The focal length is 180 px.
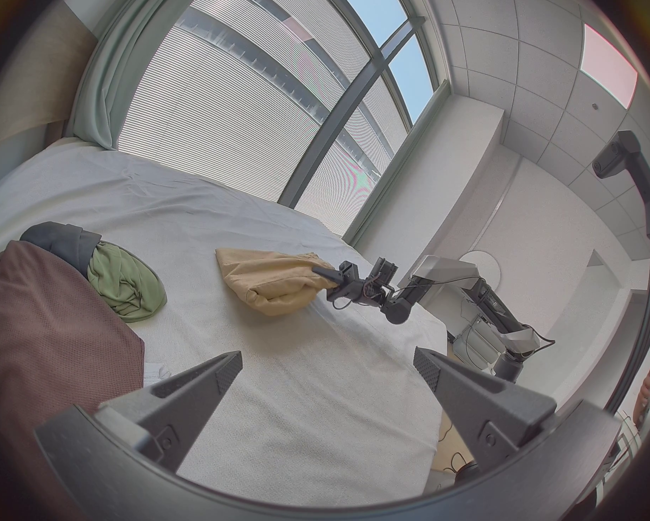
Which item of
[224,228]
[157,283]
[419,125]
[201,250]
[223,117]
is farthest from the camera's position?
[419,125]

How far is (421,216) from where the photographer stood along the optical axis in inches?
75.86

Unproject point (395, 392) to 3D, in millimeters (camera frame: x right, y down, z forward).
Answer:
(155, 290, 334)

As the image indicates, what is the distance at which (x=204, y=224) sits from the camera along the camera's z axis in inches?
18.94

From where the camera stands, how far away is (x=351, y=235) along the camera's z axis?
2200 mm

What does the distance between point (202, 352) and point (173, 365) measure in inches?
1.71

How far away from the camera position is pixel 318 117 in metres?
1.276

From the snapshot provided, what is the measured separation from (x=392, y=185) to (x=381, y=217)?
1.358 ft

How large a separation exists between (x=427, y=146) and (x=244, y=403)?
8.846ft

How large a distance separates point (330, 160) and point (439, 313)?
2422 millimetres

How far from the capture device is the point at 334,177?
165.7 centimetres

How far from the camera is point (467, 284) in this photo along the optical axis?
1.306 feet

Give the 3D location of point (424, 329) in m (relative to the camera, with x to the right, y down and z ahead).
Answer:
(0.466, 0.325, 0.765)

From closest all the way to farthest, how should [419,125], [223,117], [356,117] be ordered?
[223,117], [356,117], [419,125]

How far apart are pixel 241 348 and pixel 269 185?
55.01 inches

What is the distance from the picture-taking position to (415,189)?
1.955 meters

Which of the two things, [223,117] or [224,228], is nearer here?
[224,228]

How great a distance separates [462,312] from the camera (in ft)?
7.030

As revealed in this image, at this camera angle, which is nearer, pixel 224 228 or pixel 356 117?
pixel 224 228

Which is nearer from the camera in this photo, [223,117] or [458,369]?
[458,369]

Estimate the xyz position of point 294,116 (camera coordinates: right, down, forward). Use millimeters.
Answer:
(-226, -1075, 1138)

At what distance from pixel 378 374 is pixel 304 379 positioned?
19.2 centimetres

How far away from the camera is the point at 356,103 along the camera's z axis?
1.235 meters
